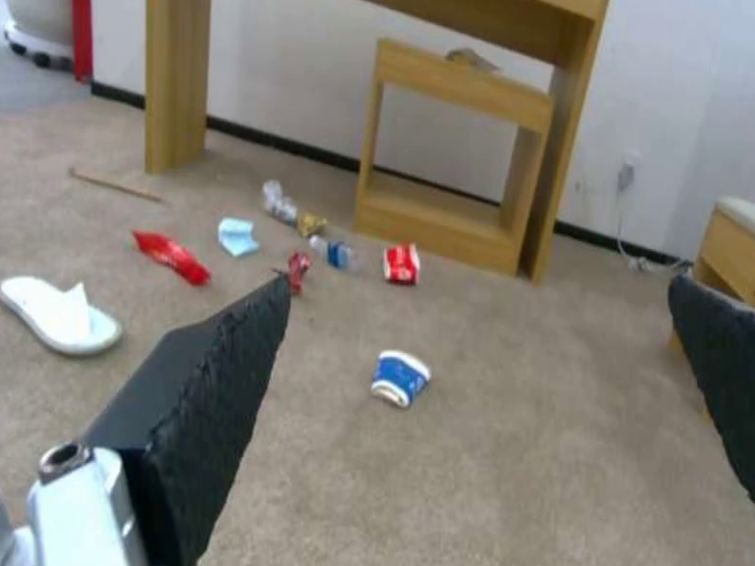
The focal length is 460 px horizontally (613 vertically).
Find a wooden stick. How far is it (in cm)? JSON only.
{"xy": [77, 175], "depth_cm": 133.6}
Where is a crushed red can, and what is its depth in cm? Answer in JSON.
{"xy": [399, 259], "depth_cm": 138.2}
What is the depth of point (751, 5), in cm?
199.7
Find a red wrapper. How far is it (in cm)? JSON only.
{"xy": [168, 253], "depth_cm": 109.1}
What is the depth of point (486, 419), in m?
0.965
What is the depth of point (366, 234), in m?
1.576
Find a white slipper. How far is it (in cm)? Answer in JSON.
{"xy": [71, 327], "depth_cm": 80.4}
